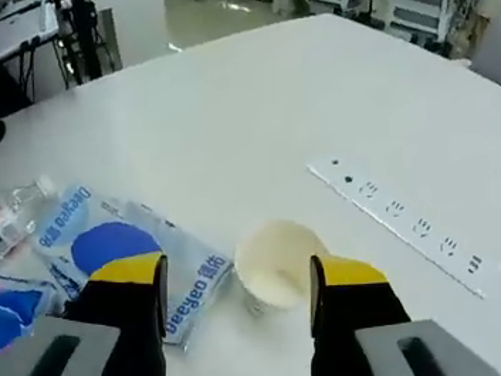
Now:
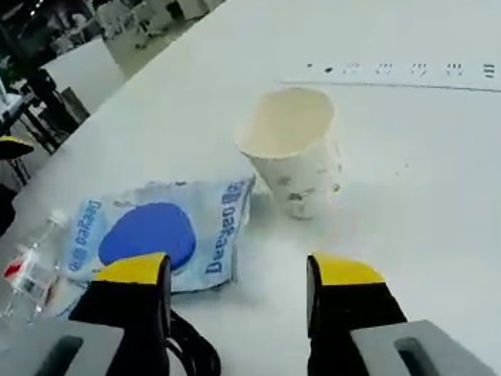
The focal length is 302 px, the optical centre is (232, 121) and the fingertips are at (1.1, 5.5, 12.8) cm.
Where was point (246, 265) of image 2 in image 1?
[195, 341]
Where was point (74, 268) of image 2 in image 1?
[44, 244]
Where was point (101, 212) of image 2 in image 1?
[87, 204]
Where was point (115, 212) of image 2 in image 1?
[100, 214]
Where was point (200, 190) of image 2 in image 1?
[185, 244]
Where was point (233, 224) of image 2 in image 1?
[199, 299]
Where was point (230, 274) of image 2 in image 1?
[180, 341]
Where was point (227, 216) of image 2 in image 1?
[198, 289]
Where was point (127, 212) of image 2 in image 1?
[111, 221]
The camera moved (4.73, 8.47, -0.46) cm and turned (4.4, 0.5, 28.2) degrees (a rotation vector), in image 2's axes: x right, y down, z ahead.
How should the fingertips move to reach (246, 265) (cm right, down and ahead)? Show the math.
Same point in image 1: (195, 341)
Lens distortion: too large to triangulate
Depth by eye ≈ 20.7 cm
Right of the camera ≈ 1.1 cm
Down from the camera ≈ 10.8 cm
From the fingertips = (right, down, depth) - fingertips = (1.1, 10.8, 20.7) - (1.1, 5.5, 12.8) = (0.0, 5.3, 7.9) cm
Between the fingers? no
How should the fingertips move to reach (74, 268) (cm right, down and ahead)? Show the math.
Same point in image 1: (44, 244)
Lens distortion: too large to triangulate
Depth by eye ≈ 25.7 cm
Right of the camera ≈ -16.6 cm
Down from the camera ≈ 15.5 cm
From the fingertips = (right, down, depth) - fingertips = (-16.6, 15.5, 25.7) - (1.1, 5.5, 12.8) = (-17.7, 10.0, 12.9) cm
Between the fingers? no
